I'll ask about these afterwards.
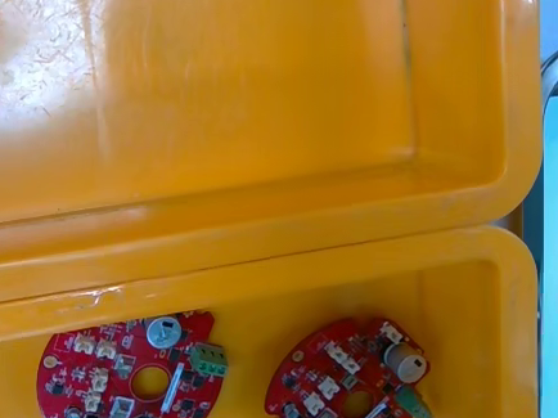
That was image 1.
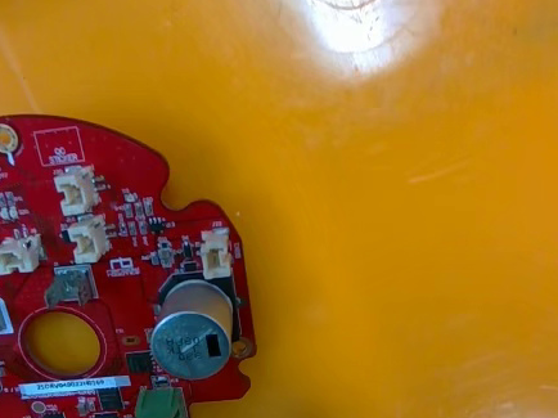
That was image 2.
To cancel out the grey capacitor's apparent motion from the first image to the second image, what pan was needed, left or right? Left
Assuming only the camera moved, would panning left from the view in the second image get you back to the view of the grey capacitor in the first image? Yes
